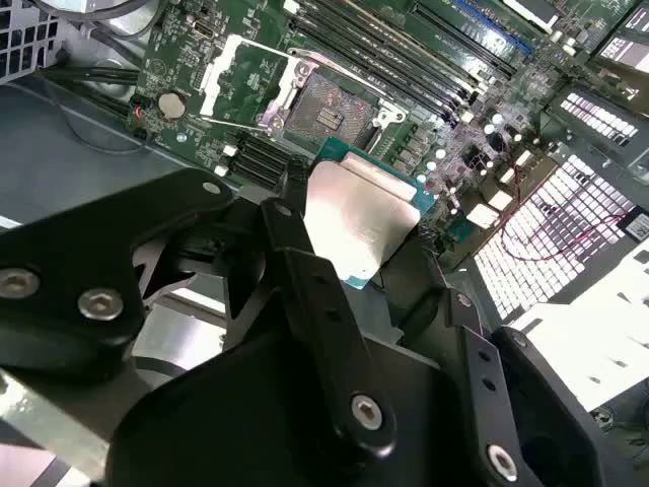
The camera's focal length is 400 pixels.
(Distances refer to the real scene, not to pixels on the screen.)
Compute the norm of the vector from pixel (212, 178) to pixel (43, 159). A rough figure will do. 0.22m
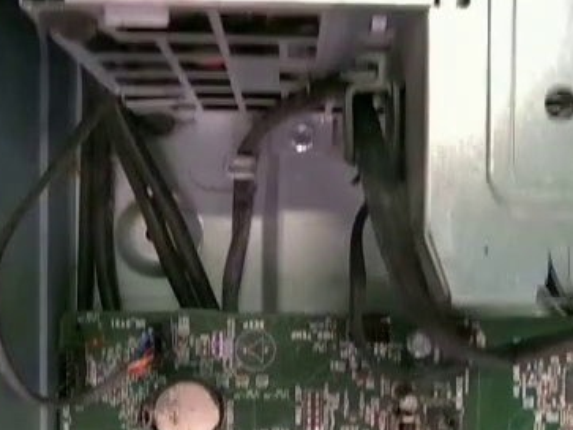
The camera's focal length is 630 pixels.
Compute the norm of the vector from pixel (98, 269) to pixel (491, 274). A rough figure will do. 0.14m
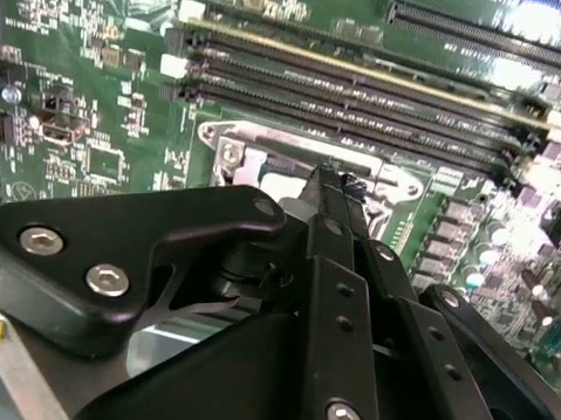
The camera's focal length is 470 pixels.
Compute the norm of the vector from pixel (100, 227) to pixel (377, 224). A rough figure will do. 0.15m
